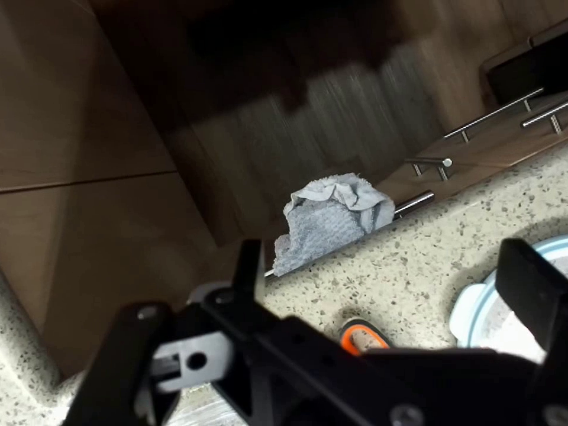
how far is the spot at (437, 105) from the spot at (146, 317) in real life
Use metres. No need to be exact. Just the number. 1.16
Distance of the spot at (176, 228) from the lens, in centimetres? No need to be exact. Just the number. 89
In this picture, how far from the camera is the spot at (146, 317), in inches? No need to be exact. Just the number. 4
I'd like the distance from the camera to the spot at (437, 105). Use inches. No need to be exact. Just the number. 45
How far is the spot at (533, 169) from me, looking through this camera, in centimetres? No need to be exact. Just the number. 32
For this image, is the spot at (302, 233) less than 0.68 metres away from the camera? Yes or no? Yes.
